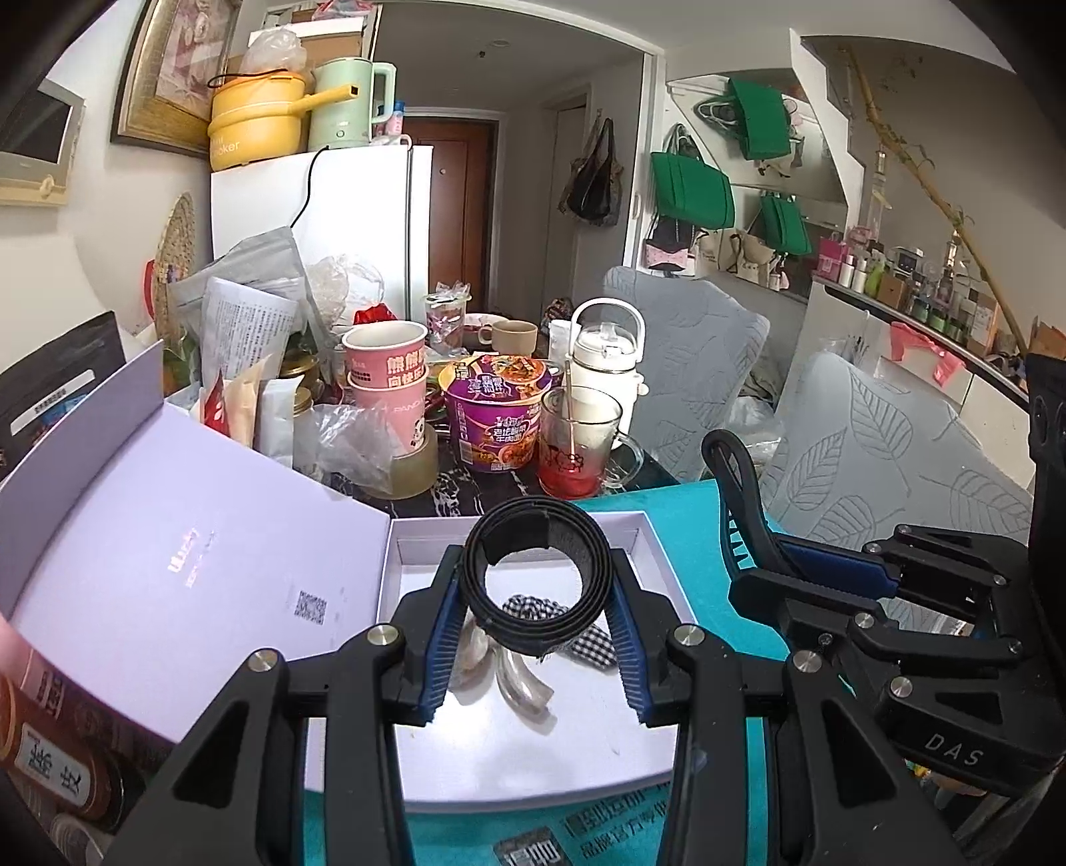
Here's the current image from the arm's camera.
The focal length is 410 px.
Is the black-and-white checked scrunchie farther from the camera than the tape roll, or is it the other way around?
black-and-white checked scrunchie
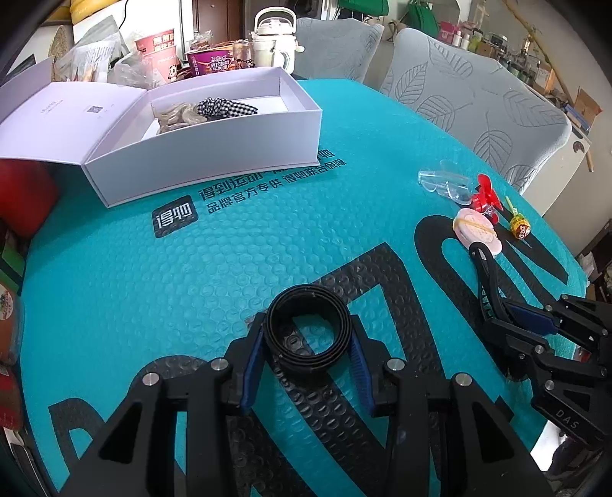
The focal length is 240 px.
Is the white box seen at column 283, row 133 farther from the camera than the black-and-white checked scrunchie, or is it the other way around?
black-and-white checked scrunchie
